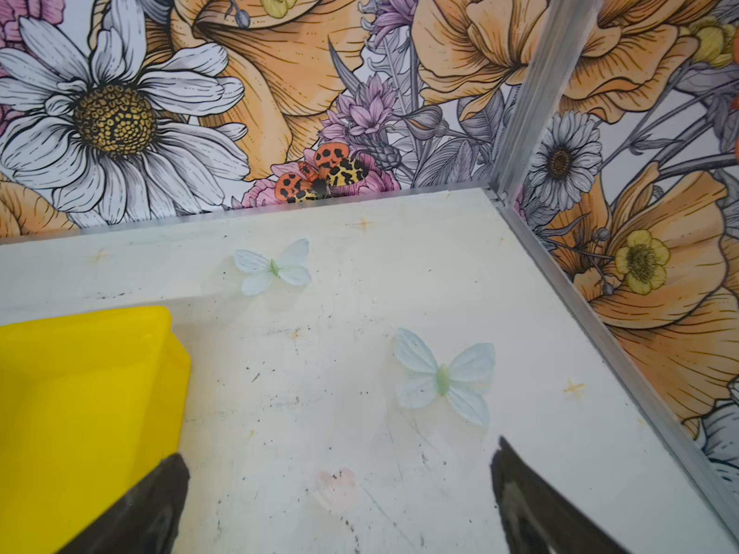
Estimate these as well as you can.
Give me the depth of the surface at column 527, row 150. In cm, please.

51.2 centimeters

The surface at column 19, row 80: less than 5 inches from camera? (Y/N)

N

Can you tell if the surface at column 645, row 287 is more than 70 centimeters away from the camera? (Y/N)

N

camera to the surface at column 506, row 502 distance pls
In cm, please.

8.5 centimeters

